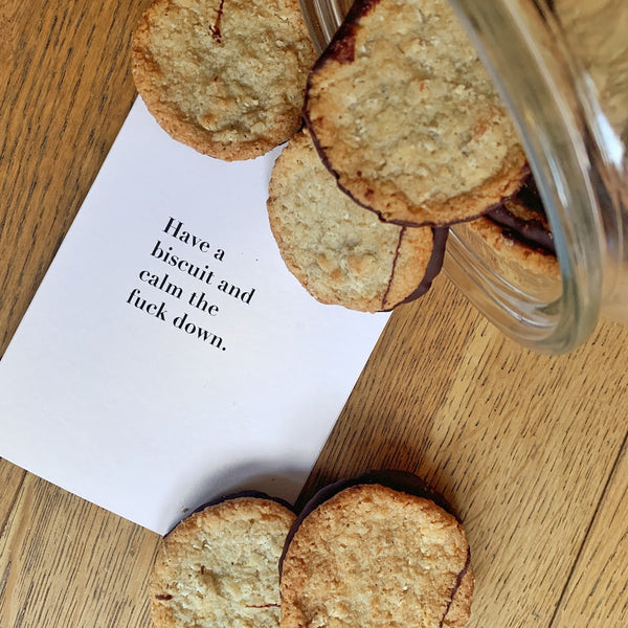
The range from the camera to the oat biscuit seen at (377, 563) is 35.8 cm.
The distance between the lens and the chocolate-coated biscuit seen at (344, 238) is 34.8 cm.
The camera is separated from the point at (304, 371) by 36.8 cm.
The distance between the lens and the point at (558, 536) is 37.0 cm.
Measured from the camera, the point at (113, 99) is 36.5 cm away.
